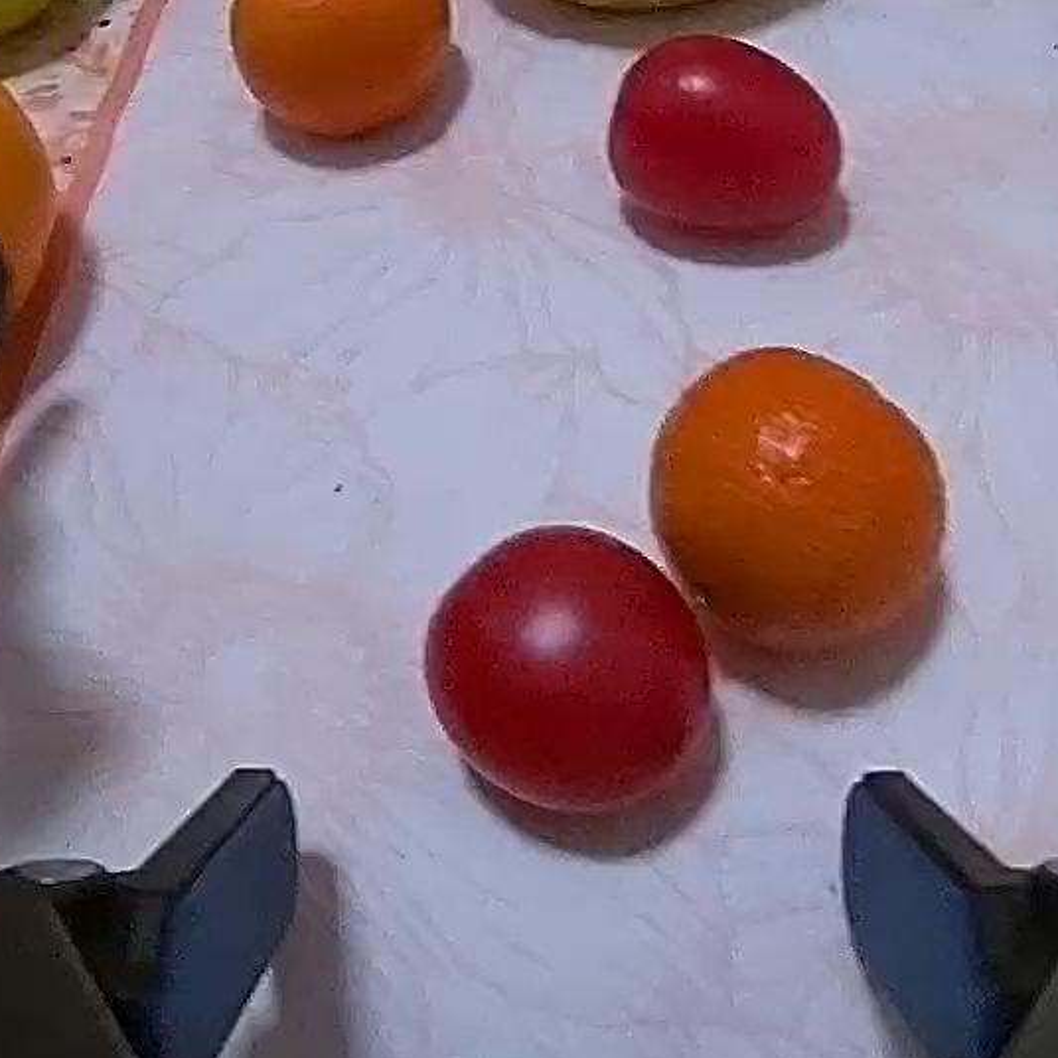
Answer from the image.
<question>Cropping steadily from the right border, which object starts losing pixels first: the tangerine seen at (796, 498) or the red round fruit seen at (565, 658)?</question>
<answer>the tangerine</answer>
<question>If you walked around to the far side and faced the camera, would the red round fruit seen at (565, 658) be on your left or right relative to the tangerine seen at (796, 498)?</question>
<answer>right</answer>
